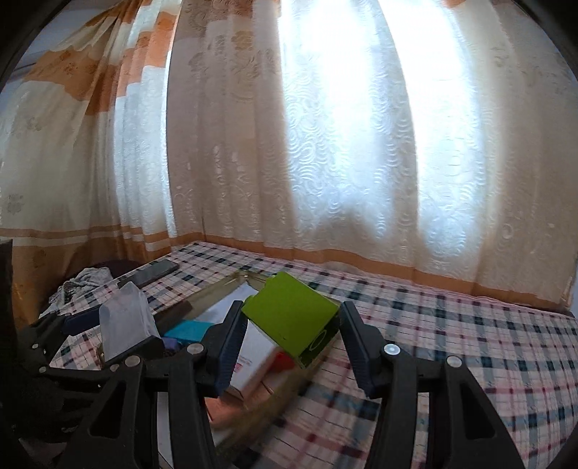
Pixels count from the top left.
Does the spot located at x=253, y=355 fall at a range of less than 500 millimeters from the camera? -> yes
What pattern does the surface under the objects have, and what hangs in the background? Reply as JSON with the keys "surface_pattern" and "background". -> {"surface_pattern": "plaid", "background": "curtains"}
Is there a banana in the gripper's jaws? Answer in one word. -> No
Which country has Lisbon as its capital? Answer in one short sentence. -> Lisbon is the capital of Portugal.
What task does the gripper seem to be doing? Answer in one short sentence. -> It seems to be moving a green object into or out of an open container of items.
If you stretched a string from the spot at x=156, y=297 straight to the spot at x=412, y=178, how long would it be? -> 534 millimeters
